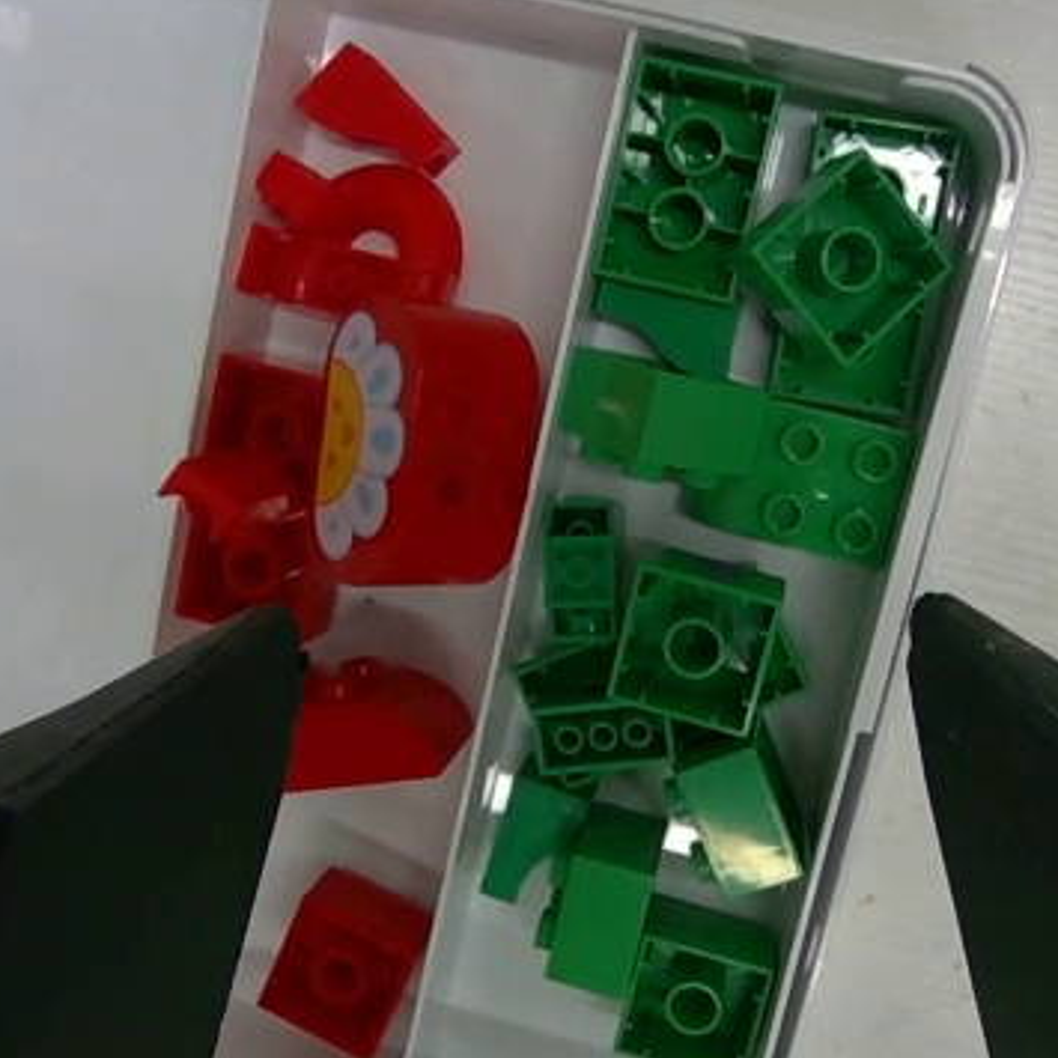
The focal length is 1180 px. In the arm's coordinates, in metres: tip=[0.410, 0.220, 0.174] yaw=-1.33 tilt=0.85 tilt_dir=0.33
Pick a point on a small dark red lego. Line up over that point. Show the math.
Small dark red lego: pixel (356, 940)
Where the gripper would land: (668, 547)
Gap right in the picture: about -0.079 m
Gap up in the picture: about -0.098 m
Picture right, in the arm's axes = (cos(yaw), sin(yaw)) = (cos(-1.33), sin(-1.33)) = (0.238, -0.971)
Picture up, in the arm's axes = (-sin(yaw), cos(yaw)) = (0.971, 0.238)
Move = gap right * picture right + gap up * picture up = -0.079 * (0.238, -0.971) + (-0.098) * (0.971, 0.238) = (-0.114, 0.053) m
Target = tip + move = (0.410, 0.220) + (-0.114, 0.053) = (0.296, 0.273) m
Distance to move = sqrt((-0.114)^2 + 0.053^2) = 0.126 m
Lined up to begin with (within 0.02 m)? 0.126 >= 0.02, so no
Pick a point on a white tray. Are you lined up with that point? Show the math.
White tray: pixel (37, 78)
Where the gripper would land: (668, 547)
Gap right in the picture: about -0.159 m
Gap up in the picture: about 0.115 m
Picture right, in the arm's axes = (cos(yaw), sin(yaw)) = (cos(-1.33), sin(-1.33)) = (0.238, -0.971)
Picture up, in the arm's axes = (-sin(yaw), cos(yaw)) = (0.971, 0.238)
Move = gap right * picture right + gap up * picture up = -0.159 * (0.238, -0.971) + 0.115 * (0.971, 0.238) = (0.074, 0.182) m
Target = tip + move = (0.410, 0.220) + (0.074, 0.182) = (0.484, 0.402) m
Distance to move = sqrt(0.074^2 + 0.182^2) = 0.196 m
Lined up (within 0.02 m)? 0.196 >= 0.02, so no
